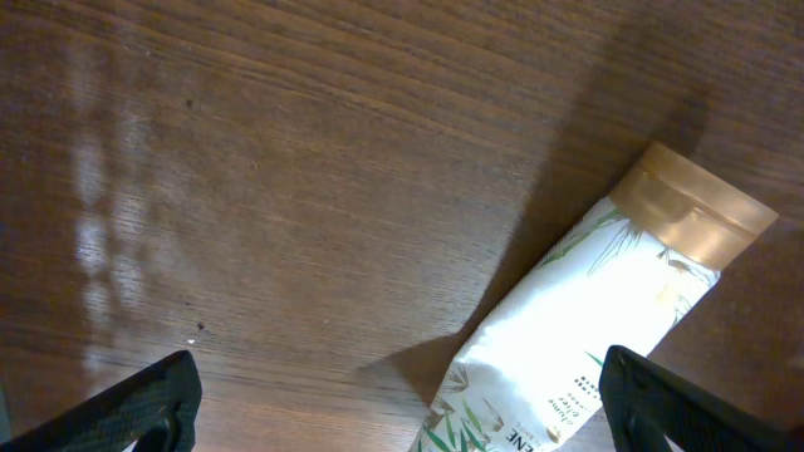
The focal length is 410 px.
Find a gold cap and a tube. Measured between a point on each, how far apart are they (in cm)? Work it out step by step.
Gold cap: pixel (705, 219), depth ≈ 13.5 cm
Tube: pixel (630, 270), depth ≈ 15.0 cm
Gap across the image ≈ 2.5 cm
Depth gap = 15.0 − 13.5 = 1.5 cm
Straight-line distance = √(gap across the image² + depth gap²) = √(2.5² + 1.5²) = 2.9 cm
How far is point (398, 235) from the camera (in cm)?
18.6
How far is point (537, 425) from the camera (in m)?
0.193
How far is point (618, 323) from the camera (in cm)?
15.9
